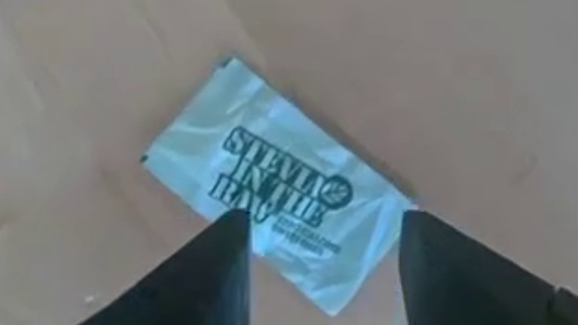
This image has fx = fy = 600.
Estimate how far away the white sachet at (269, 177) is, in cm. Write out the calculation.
True size ≈ 5.9 cm
Endpoints: (185, 109), (377, 264)
Size in the image = √((377 - 185)² + (264 - 109)²) = 247 px
Depth = focal length · true size / size in the image = 600 · 5.9 / 247 = 14.3 cm
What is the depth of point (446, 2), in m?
0.136
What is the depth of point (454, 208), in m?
0.141
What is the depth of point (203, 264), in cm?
7.7
